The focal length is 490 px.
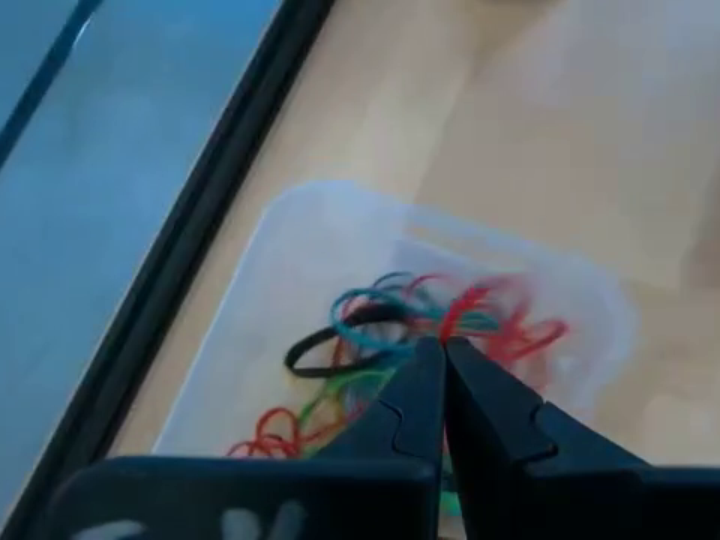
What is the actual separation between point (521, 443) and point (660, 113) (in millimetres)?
264

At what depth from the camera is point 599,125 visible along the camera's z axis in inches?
10.23

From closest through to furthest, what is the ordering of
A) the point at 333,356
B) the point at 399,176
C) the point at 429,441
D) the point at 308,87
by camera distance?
the point at 429,441
the point at 333,356
the point at 399,176
the point at 308,87

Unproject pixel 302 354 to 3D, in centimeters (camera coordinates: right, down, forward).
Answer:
(-2.9, 4.4, 25.1)

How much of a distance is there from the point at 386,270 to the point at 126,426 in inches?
6.34

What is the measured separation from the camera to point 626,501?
0.035 meters

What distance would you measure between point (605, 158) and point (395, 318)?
0.466 ft

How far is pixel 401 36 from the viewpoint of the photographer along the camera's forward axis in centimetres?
29.7

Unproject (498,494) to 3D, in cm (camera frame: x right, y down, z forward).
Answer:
(1.9, 3.1, 6.5)

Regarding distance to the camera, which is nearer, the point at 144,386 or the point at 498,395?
the point at 498,395

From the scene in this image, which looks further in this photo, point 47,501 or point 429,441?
point 47,501

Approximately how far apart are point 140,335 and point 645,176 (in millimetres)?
284

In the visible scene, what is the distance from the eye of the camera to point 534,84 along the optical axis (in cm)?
27.3

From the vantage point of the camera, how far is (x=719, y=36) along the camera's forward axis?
0.261m

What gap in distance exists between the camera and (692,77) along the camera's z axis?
25.8 cm

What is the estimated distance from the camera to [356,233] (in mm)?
268

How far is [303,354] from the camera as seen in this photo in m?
0.251

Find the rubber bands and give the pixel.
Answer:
(393, 338)
